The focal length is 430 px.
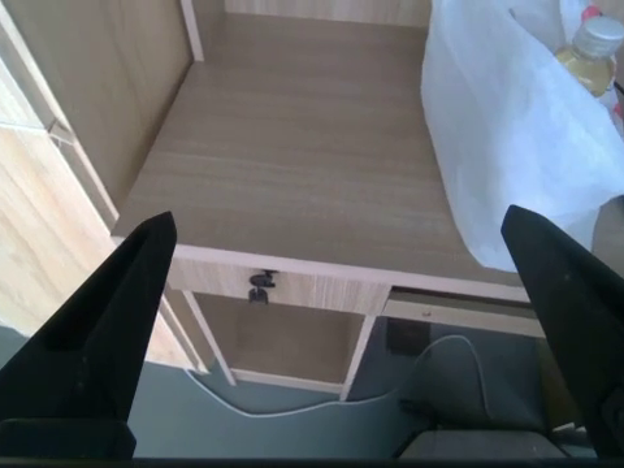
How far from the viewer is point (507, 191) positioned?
362 mm

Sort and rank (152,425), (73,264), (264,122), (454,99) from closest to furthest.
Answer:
(454,99)
(264,122)
(73,264)
(152,425)

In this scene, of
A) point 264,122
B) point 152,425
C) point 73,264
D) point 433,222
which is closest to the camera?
point 433,222

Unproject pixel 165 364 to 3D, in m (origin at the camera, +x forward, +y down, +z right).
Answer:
(0.995, 0.309, -0.347)

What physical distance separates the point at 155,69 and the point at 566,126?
0.46 m

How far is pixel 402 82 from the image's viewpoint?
618 millimetres

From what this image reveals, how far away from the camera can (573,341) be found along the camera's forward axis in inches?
4.03

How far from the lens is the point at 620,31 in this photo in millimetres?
397

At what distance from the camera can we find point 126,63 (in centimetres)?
47.7

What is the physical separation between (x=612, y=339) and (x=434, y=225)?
39.2 centimetres

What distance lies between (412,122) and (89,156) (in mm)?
390

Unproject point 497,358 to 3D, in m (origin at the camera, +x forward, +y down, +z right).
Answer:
(1.103, 0.315, 0.465)

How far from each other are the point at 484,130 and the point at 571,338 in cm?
30.6

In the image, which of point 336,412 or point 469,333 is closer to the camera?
point 336,412

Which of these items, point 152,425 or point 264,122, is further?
point 152,425

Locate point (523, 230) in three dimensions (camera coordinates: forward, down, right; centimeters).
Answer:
(12.6, -0.1, 6.0)

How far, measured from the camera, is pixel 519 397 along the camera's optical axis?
104.8 centimetres

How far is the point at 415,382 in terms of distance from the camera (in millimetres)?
1058

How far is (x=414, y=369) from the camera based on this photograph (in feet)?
3.53

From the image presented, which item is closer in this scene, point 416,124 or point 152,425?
point 416,124

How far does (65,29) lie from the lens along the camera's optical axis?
374 millimetres

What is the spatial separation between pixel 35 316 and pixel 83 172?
563 millimetres

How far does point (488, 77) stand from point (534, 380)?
0.95 meters
